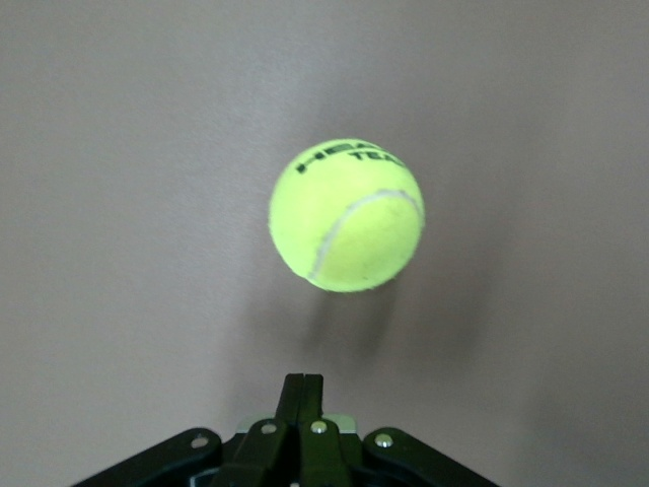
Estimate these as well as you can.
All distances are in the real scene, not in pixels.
line length pixel (403,48) to pixel (453,26)	27 mm
pixel (83,82) observed depth	190 mm
pixel (274,325) depth value	202 mm
true distance pixel (143,229) to pixel (274,325)	81 mm
